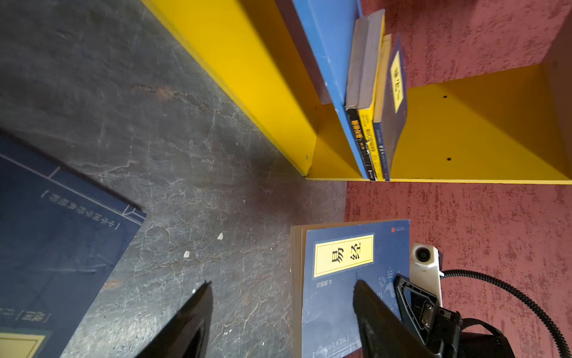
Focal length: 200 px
1. Asked to hand over the right-hand one of the two as seen in the picture, which would you give, the yellow book at (376, 19) or the navy book at (68, 228)?
the yellow book
2. With only the camera's flash lighting them and equally reflective surfaces, which should I tell someone will look brighter, the yellow book at (376, 19) or the navy book at (68, 228)?
the navy book
3. If x-coordinates increased from the right edge toward the left edge, would the navy book at (68, 228) have a higher x-coordinate than the yellow book at (376, 19)?
yes
4. If depth is the z coordinate along the optical axis, pointing away from the lens, is the depth of the yellow book at (376, 19) higher than that of the navy book at (68, 228)?
yes
